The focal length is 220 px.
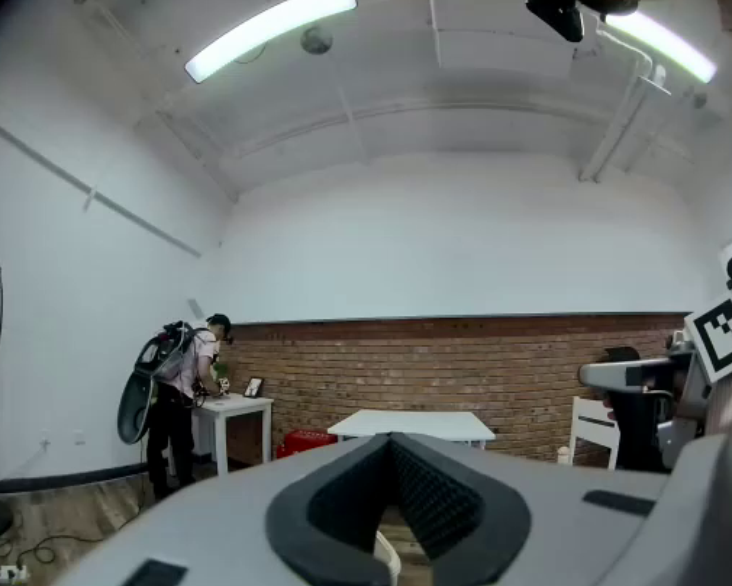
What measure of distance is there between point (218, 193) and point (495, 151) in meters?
3.007

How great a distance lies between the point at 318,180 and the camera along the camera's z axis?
7.232 feet

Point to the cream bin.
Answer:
(386, 566)

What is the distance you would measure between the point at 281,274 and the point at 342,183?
1065mm

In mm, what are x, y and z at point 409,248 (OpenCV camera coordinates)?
(332, -346, 1662)

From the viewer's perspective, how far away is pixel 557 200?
144.8 cm

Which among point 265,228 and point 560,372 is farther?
point 265,228

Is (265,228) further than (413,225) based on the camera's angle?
Yes

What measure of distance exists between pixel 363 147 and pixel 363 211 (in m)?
0.655

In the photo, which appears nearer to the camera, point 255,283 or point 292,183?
point 255,283

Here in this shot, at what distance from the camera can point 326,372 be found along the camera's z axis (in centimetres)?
166.7

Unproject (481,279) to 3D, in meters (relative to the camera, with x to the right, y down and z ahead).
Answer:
(0.822, -0.113, 1.438)

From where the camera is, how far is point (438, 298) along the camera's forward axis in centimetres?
148.4

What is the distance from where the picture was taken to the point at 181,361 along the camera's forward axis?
1.221m

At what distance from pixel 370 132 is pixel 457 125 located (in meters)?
0.787

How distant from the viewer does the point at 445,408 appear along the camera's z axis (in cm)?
133.5

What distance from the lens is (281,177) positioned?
7.818 feet

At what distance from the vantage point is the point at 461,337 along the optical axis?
4.845ft
